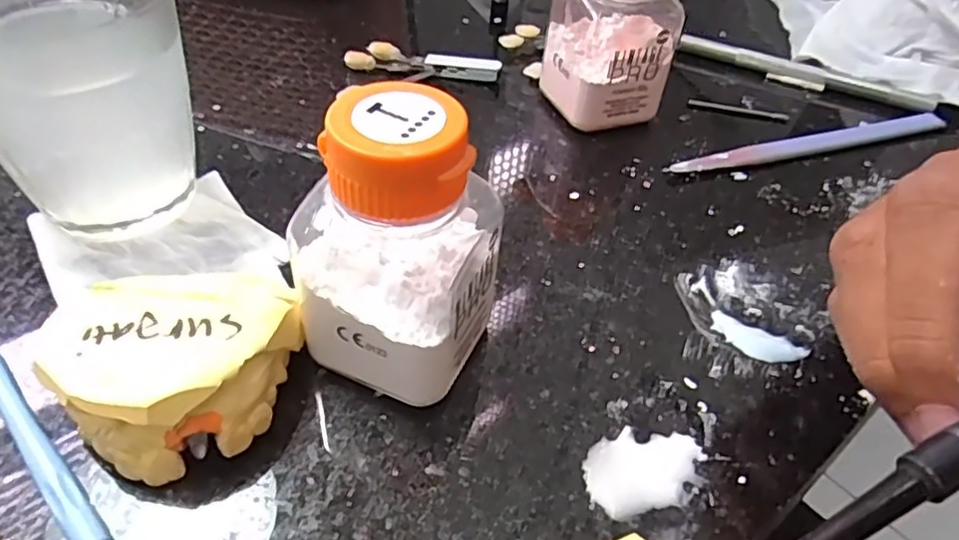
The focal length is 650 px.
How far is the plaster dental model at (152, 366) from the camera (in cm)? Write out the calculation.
Opposite edges: (35, 348), (301, 348)
Real size across the line of sight ≈ 6.3 cm
Apparent size = 301 - 35 = 266 px
Distance from the camera = focal length · real size / apparent size = 650 · 6.3 / 266 = 15.4 cm
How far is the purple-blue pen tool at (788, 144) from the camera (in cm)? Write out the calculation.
Opposite edges: (665, 171), (943, 121)
Real size across the line of sight ≈ 11.5 cm
Apparent size = √((943 - 665)² + (171 - 121)²) = 282 px
Distance from the camera = focal length · real size / apparent size = 650 · 11.5 / 282 = 26.5 cm
